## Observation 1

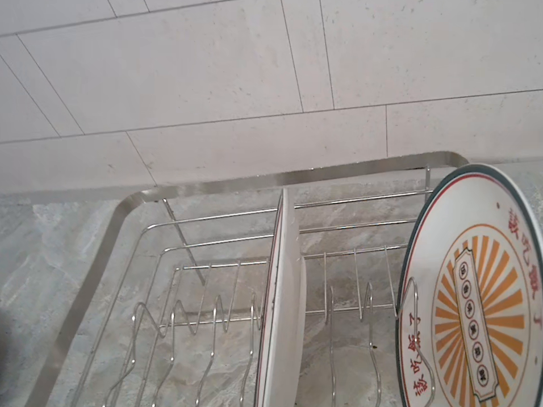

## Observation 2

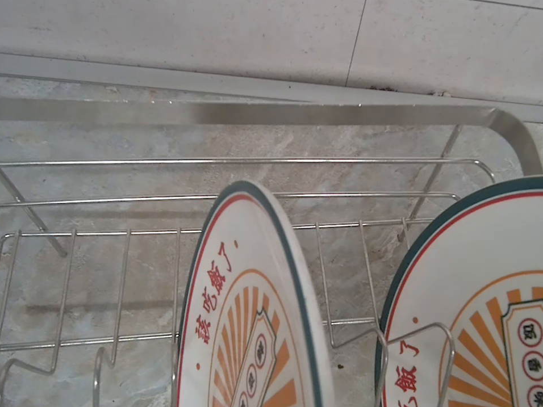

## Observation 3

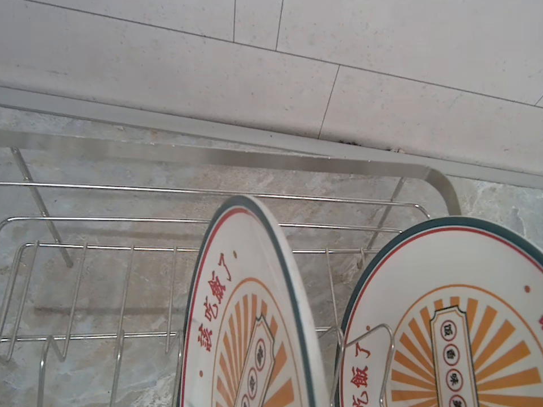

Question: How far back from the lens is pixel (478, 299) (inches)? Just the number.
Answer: 7.6

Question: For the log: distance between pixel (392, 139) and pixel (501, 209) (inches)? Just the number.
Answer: 5.6

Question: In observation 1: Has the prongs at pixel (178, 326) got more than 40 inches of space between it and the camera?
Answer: no

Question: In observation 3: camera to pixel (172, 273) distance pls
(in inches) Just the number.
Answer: 12.2

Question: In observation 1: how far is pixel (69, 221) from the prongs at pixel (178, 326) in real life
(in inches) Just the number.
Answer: 10.1

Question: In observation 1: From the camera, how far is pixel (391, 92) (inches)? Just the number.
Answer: 17.0

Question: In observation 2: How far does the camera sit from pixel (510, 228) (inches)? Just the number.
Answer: 6.1

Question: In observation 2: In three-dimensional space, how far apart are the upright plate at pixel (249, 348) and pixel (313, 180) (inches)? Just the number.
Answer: 6.8

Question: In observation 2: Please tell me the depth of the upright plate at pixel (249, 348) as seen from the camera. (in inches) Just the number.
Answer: 5.7

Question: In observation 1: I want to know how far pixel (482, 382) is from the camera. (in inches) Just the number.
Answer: 7.7

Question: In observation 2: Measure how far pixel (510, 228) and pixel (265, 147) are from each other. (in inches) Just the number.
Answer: 7.8

